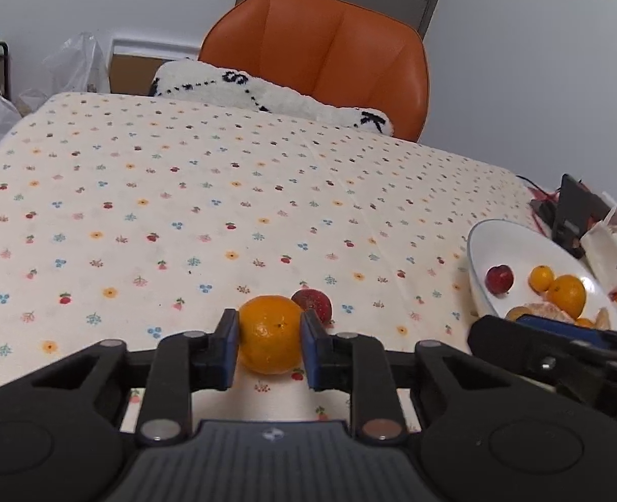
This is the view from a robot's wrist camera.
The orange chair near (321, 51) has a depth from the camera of 0.74 metres.
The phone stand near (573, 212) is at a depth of 0.45 metres.
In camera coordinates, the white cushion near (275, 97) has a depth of 0.68 metres.
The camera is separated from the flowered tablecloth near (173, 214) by 0.25 metres.
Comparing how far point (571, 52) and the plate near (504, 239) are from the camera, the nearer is the plate near (504, 239).
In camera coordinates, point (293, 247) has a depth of 0.27 metres.
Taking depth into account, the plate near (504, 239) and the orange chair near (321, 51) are 0.61 metres apart.
